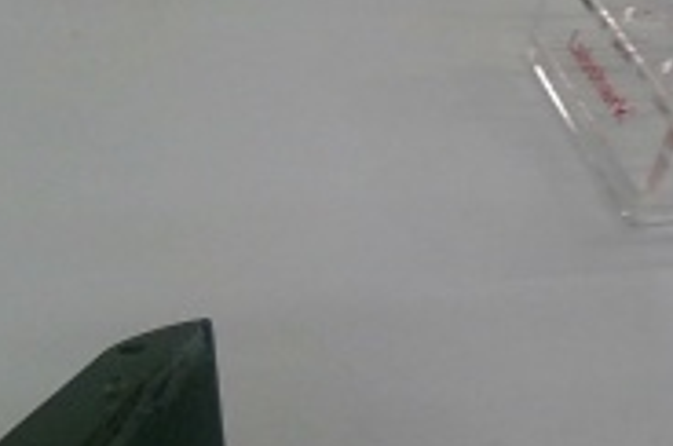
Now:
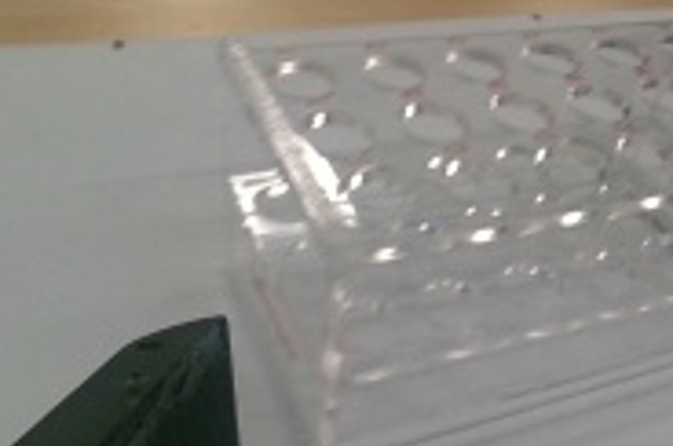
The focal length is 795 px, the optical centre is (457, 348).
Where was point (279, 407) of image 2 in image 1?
[589, 171]
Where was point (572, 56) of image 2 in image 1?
out of view
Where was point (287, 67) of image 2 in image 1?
out of view
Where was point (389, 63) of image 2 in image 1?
out of view
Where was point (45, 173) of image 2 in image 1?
out of view
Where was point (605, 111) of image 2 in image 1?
out of view
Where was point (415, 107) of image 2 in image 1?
out of view
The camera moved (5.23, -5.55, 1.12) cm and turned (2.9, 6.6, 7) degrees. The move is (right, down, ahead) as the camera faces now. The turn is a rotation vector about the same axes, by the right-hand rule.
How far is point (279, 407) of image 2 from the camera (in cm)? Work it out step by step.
Same point in image 1: (589, 171)
Lens distortion: small
Without the rotation = (589, 171) rotated by (-2.9, -6.6, -7) degrees = (476, 206)
Parallax in y = 206 - 407 = -201 px
Pixels from centre = 206 - 348 = -142 px
Depth = (focal length * move down - pixels from centre * move ahead) / parallax = (795 * (-5.55) - (-142) * 1.12) / (-201) = (-4412.25 - (-159.04)) / (-201) = -4253.21 / (-201) = 21.2 cm
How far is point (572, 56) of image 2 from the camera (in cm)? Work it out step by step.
Same point in image 1: out of view, so can't triangulate
Depth: about 22.4 cm
